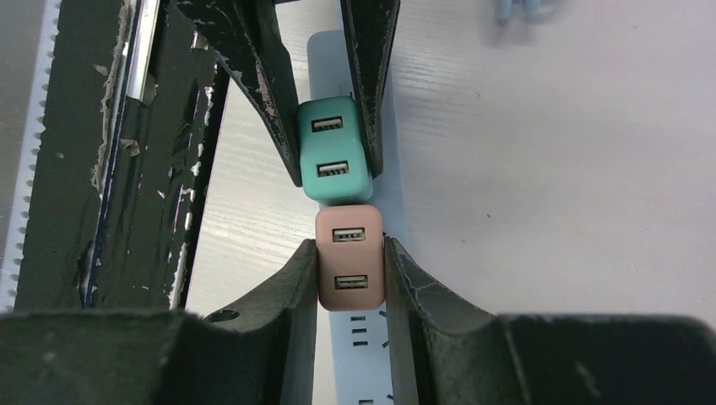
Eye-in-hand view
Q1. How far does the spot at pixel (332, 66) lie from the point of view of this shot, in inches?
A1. 7.6 in

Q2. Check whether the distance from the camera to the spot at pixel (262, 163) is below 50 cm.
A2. yes

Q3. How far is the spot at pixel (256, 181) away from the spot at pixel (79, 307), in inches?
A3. 5.7 in

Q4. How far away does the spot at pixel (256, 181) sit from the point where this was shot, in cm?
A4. 22.7 cm

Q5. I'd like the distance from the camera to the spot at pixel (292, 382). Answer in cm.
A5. 7.8 cm

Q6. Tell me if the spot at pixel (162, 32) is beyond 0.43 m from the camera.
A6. no

